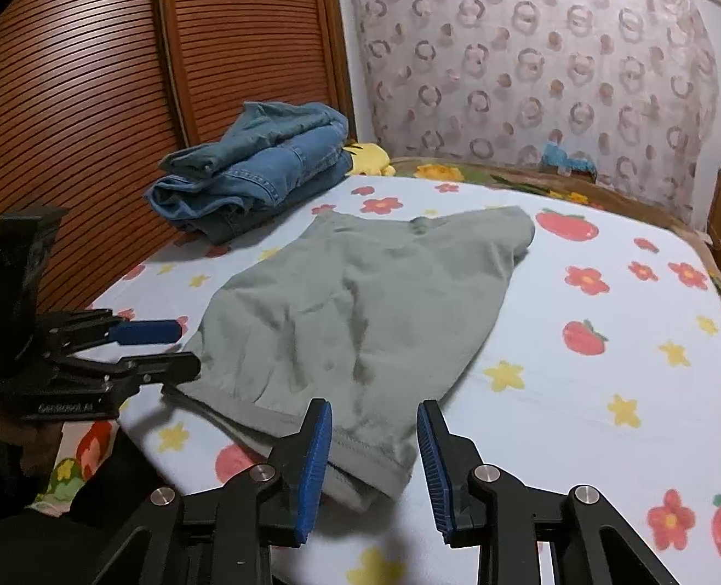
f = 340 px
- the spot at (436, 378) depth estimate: 0.177 m
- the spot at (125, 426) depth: 0.192 m
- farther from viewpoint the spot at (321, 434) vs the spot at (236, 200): the spot at (236, 200)
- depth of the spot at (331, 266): 0.292 m
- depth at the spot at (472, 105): 1.808 m
